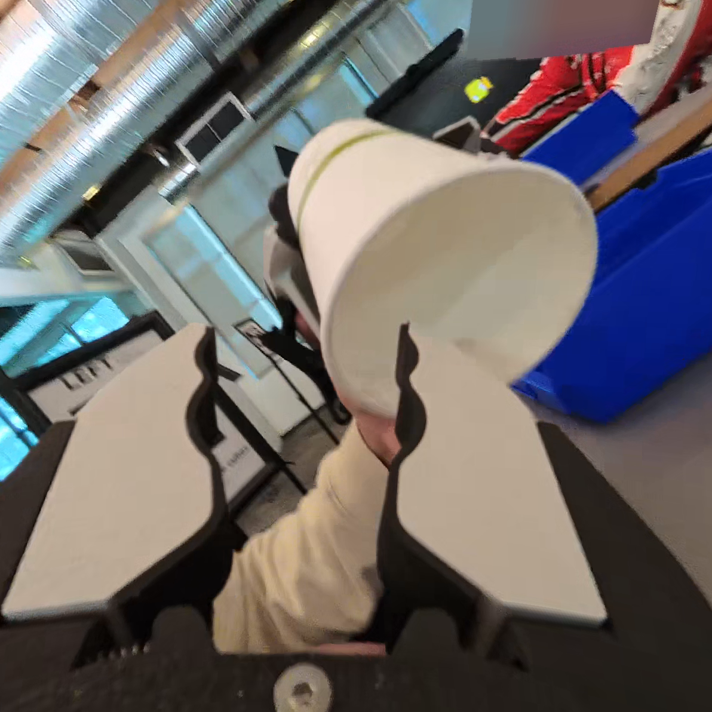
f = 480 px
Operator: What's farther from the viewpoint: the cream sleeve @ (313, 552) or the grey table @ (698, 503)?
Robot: The cream sleeve is the farther one.
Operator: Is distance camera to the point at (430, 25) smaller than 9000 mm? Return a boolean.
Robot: True
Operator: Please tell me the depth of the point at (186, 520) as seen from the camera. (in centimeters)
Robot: It's 6.9 cm away.
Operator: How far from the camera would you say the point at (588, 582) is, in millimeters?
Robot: Roughly 67 mm from the viewpoint.
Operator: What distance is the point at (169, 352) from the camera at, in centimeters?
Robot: It's 10.7 cm away.
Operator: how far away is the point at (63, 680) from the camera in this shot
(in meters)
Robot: It's about 0.047 m away.
